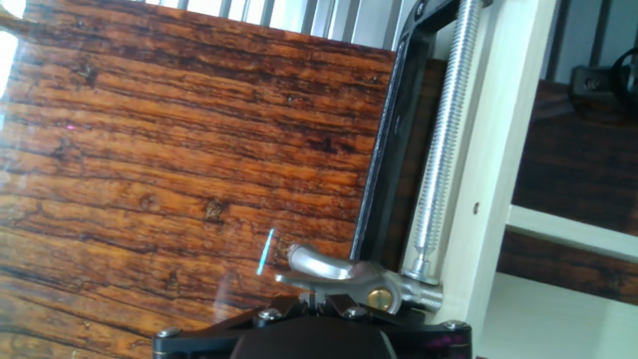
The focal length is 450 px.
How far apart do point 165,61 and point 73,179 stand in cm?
14.1

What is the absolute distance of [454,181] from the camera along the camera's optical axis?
1.038 feet

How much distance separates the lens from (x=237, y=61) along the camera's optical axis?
17.01 inches

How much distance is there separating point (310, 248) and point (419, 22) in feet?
0.684

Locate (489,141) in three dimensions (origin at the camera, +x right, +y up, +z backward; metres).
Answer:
(0.107, 0.022, -0.287)

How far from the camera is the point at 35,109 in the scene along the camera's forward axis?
0.427 meters

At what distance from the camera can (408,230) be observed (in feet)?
1.370

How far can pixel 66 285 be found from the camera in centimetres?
42.6

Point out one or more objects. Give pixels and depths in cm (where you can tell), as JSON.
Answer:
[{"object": "black C-clamp", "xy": [384, 171], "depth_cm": 39.6}, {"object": "tap", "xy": [343, 274]}]

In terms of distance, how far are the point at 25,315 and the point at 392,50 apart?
1.410 feet

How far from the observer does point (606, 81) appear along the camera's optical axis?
0.420 metres

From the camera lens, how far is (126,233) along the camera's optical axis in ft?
1.404

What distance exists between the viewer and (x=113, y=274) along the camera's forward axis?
42.7cm

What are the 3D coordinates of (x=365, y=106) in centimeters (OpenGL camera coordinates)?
(4.2, 6.7, -43.5)

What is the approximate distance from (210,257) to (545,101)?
356 mm
